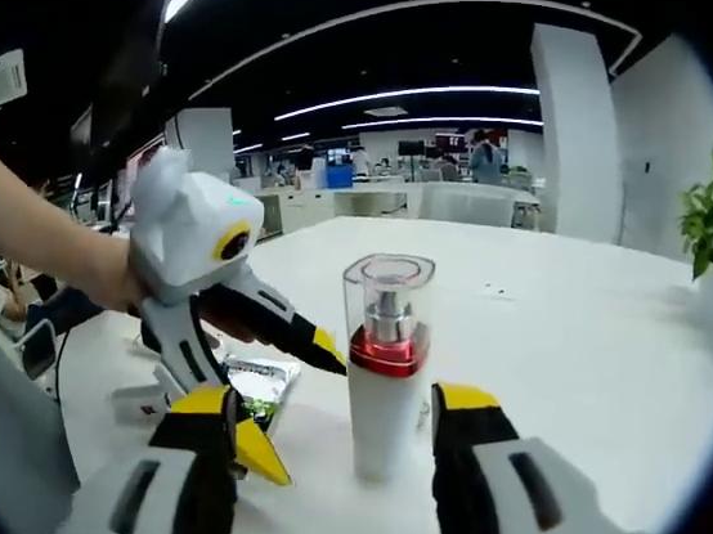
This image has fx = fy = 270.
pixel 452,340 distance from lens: 0.33 m
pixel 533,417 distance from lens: 0.19 m
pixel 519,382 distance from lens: 0.24 m
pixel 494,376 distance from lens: 0.25 m
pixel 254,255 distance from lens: 0.73 m
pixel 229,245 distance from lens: 0.14 m
